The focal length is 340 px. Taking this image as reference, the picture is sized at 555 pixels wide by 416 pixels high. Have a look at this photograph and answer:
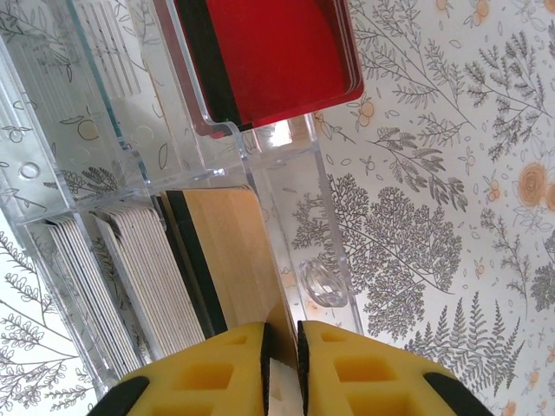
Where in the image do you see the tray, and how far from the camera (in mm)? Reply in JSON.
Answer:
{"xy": [286, 173], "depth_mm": 202}

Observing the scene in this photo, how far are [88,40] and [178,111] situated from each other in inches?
1.92

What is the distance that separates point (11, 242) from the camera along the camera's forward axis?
151 millimetres

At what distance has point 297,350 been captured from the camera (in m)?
0.08

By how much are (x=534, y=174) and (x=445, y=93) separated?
13.3cm

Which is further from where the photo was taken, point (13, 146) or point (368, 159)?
point (368, 159)

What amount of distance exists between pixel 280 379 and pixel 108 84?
149mm

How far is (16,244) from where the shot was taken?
0.496ft

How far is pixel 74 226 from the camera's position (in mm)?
160

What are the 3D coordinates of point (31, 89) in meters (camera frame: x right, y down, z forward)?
(-0.109, -0.052, 0.147)

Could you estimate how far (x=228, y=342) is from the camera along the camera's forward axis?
0.08 metres

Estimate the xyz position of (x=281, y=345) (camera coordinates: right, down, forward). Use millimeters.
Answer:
(0, 36, 87)

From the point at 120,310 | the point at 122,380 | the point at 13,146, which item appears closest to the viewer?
the point at 122,380

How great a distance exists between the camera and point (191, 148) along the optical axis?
0.583 feet

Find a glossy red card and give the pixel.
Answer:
(277, 52)

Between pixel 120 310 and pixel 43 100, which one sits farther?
pixel 120 310

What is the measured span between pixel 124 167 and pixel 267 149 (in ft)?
0.25

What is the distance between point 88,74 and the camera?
0.508 feet

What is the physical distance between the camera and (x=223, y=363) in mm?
70

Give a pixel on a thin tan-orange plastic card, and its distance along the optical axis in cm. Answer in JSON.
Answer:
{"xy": [230, 261], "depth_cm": 10.1}
